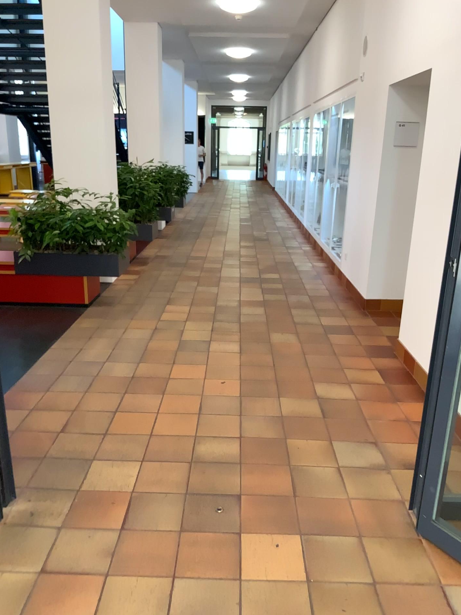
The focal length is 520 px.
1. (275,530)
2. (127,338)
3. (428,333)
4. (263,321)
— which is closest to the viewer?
(275,530)

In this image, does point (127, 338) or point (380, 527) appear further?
point (127, 338)

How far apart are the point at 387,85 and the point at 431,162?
1285 mm

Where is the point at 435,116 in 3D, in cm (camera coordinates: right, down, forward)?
(137, -127, 344)

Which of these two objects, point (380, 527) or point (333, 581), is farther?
point (380, 527)

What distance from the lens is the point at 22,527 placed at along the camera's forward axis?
221cm

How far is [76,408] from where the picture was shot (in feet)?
10.5

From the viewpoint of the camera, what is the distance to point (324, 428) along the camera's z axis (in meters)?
3.04

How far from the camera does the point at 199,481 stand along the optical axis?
8.32 feet

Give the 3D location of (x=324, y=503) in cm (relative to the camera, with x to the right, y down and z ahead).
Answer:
(43, 90, 240)

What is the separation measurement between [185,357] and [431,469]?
2.25 m

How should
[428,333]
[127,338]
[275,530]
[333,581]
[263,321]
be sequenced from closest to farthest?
[333,581] → [275,530] → [428,333] → [127,338] → [263,321]

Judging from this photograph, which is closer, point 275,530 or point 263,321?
point 275,530

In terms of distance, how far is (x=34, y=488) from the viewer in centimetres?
245

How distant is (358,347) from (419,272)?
0.86 m

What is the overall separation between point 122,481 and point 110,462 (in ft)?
0.60

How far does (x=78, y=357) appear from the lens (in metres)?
3.96

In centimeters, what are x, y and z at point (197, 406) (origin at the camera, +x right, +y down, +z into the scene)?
(-21, 62, 328)

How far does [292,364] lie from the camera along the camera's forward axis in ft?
12.9

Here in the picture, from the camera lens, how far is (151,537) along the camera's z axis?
2168 millimetres

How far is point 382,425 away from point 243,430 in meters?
0.83

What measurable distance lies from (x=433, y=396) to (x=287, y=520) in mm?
826

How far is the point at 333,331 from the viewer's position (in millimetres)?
4654
